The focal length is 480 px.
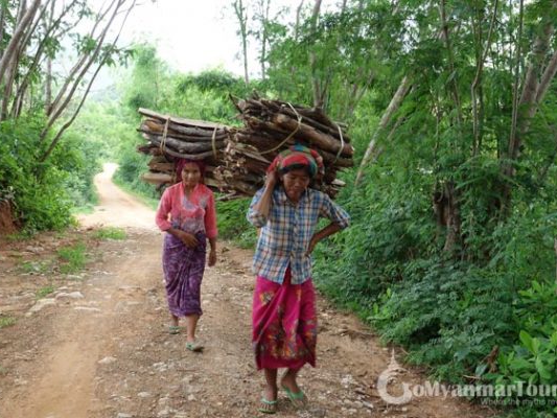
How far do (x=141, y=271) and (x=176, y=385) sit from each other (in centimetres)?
411

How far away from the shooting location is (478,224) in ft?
15.8

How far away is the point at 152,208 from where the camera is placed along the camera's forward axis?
2340 centimetres

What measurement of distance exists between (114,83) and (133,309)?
138 ft

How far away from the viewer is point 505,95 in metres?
4.86

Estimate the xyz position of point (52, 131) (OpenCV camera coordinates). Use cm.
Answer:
(-543, -187, 1151)

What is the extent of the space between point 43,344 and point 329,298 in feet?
11.1

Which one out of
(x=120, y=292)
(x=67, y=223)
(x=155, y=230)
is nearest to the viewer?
(x=120, y=292)

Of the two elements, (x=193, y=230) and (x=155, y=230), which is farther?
(x=155, y=230)

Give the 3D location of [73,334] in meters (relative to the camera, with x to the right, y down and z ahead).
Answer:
(-1.90, 1.17, 4.44)

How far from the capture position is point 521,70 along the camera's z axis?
4.85m

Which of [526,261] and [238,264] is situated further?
[238,264]

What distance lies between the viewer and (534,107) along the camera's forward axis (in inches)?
184

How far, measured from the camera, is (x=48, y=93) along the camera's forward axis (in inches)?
487

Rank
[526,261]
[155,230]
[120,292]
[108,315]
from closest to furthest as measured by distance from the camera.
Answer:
[526,261]
[108,315]
[120,292]
[155,230]

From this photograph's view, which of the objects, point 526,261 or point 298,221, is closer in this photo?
point 298,221

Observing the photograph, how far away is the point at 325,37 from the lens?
214 inches

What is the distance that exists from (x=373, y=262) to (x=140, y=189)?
26.7 m

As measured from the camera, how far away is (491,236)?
4.54 meters

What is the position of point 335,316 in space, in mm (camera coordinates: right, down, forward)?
(671, 1253, 5688)

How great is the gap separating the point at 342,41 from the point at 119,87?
3978 cm

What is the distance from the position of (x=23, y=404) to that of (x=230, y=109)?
15036mm

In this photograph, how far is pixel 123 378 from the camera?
11.9 ft
